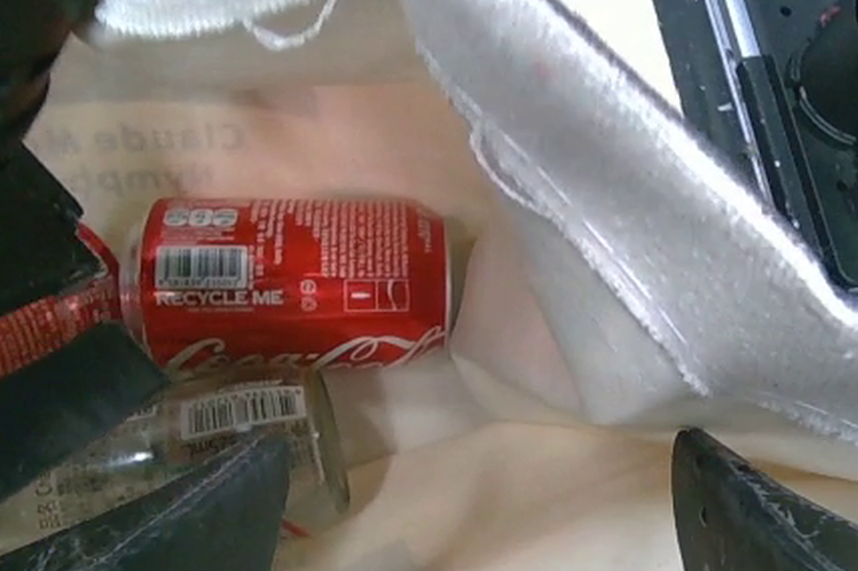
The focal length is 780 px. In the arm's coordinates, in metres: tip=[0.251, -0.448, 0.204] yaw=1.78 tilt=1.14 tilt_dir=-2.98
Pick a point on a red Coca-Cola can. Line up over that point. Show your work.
Red Coca-Cola can: at (296, 282)
Going straight down, the gripper lands at: (449, 507)
Error right in the picture ≈ -0.056 m
Error up in the picture ≈ 0.074 m
Picture right, in the arm's axes = (cos(yaw), sin(yaw)) = (cos(1.78), sin(1.78)) = (-0.208, 0.978)
Picture up, in the arm's axes = (-sin(yaw), cos(yaw)) = (-0.978, -0.208)
Move = error right × picture right + error up × picture up = -0.056 × (-0.208, 0.978) + 0.074 × (-0.978, -0.208) = (-0.061, -0.070) m
New position = tip + move = (0.251, -0.448) + (-0.061, -0.070) = (0.190, -0.518) m
Length of the move = √((-0.061)² + (-0.070)²) = 0.093 m
Already lined up (within 0.02 m)? 0.093 ≥ 0.02, so no
